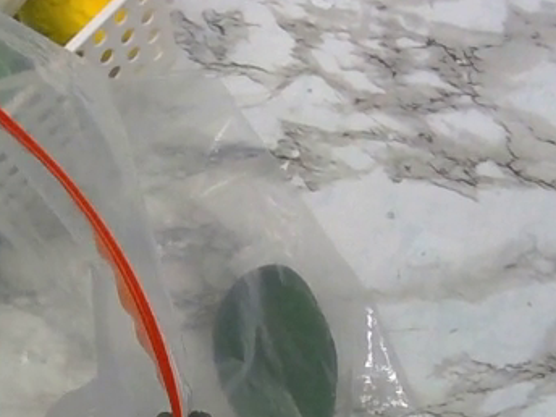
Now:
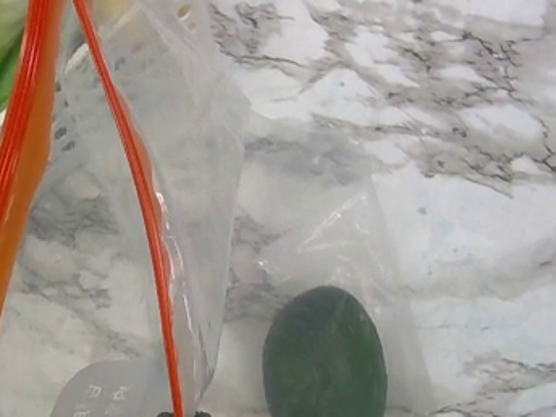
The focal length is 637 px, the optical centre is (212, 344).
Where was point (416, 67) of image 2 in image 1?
[381, 73]
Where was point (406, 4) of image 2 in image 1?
[371, 11]
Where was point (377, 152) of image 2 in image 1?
[345, 158]
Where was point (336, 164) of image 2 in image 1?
[305, 170]
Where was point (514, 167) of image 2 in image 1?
[479, 171]
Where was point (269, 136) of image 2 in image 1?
[237, 143]
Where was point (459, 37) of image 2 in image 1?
[424, 44]
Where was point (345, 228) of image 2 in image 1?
[315, 234]
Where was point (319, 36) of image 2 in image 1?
[286, 43]
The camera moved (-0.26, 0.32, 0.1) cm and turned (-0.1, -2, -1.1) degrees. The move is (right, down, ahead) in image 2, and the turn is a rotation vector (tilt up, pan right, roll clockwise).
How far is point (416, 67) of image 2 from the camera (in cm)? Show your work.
Match in image 1: (381, 73)
Lens distortion: small
With the camera's turn undone = (381, 73) rotated by (0.1, 2, 1.1) degrees = (410, 72)
Shift in x = 410 − 416 = -6 px, too small to triangulate
Depth by eye ≈ 36.2 cm
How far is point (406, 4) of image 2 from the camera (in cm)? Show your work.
Match in image 1: (371, 11)
Lens distortion: small
With the camera's turn undone = (371, 11) rotated by (0.1, 2, 1.1) degrees = (401, 10)
Shift in y = 10 − 4 = 6 px, too small to triangulate
Depth by eye ≈ 37.0 cm
